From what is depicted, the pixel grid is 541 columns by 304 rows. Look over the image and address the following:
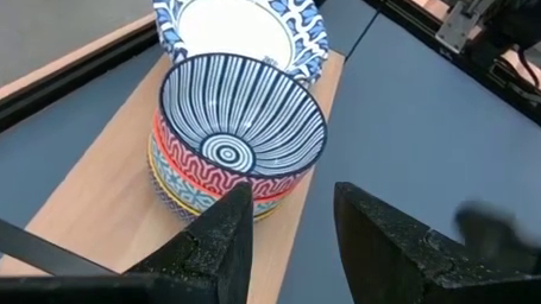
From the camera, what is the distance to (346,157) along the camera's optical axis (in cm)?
50.4

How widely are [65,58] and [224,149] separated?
0.767ft

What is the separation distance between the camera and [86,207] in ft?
0.992

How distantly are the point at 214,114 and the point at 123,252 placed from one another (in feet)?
0.419

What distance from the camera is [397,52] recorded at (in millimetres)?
689

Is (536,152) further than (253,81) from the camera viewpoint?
Yes

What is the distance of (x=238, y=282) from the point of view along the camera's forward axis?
0.261 ft

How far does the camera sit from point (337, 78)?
1.647ft

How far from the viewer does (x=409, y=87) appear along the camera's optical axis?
0.645 metres

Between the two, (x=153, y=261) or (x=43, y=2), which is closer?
(x=153, y=261)

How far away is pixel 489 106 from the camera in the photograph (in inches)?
27.81

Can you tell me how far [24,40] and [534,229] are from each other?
164.3cm

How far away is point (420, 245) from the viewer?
0.070 m

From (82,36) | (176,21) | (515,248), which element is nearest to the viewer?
(176,21)

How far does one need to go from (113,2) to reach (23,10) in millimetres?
365

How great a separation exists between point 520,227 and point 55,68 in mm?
634

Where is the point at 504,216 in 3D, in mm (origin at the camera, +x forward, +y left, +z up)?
(560, -333, -92)

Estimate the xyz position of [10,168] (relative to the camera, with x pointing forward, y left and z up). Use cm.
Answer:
(33.3, 23.1, -1.4)

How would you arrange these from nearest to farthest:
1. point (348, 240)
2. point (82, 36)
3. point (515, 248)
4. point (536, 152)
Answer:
point (348, 240) < point (515, 248) < point (536, 152) < point (82, 36)

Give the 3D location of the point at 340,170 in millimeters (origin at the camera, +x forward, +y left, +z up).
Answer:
(489, -88, -23)

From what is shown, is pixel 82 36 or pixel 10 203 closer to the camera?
pixel 10 203

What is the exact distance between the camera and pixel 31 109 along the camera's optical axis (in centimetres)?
36.4

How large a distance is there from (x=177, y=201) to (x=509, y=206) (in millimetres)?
515
